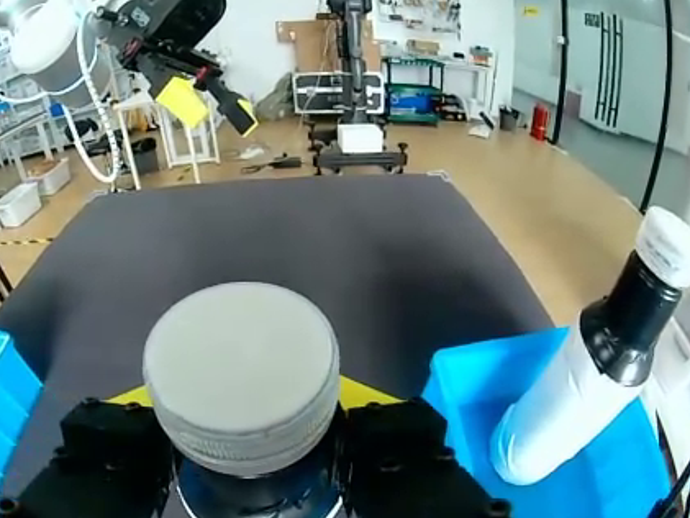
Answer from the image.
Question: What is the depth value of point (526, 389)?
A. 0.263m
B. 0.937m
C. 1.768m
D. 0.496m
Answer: A

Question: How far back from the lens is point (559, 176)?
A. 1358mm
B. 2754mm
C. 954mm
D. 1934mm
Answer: B

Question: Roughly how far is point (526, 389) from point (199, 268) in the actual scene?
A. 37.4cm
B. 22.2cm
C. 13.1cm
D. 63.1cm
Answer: A

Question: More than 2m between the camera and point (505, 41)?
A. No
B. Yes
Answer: B

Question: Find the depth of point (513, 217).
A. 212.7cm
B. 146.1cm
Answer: A

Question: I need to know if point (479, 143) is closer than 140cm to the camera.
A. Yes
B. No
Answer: B

